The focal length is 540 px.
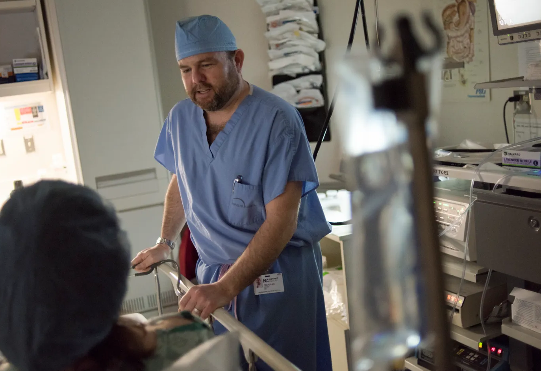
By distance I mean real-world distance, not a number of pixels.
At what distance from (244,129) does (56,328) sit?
98cm

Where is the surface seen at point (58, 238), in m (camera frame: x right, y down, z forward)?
(-0.25, 0.06, 0.64)

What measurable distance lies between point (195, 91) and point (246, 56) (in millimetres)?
1806

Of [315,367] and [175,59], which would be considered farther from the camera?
[175,59]

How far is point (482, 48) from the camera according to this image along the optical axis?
2.37 meters

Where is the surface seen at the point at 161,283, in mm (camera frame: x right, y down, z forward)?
(-612, 551, 3056)

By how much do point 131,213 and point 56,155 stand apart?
69 cm

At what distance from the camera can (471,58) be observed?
96.1 inches

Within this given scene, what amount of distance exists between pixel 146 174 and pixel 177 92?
592 millimetres

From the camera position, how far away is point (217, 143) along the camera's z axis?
5.21ft

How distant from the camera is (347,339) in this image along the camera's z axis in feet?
7.40

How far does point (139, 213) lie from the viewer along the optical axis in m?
2.98

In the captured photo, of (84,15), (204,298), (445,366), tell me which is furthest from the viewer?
(84,15)

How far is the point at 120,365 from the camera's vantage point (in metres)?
0.74

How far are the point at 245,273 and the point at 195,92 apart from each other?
0.53 m

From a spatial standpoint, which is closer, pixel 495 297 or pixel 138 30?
pixel 495 297

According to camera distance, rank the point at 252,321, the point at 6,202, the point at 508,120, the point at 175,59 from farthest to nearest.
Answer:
the point at 175,59 → the point at 508,120 → the point at 252,321 → the point at 6,202

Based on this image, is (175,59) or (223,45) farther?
(175,59)

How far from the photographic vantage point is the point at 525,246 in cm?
149

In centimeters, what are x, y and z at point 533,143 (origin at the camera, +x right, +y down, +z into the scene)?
(81, -13, 168)

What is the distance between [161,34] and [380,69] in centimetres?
305

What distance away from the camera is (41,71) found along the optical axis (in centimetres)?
305

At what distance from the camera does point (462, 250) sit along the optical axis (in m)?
1.78
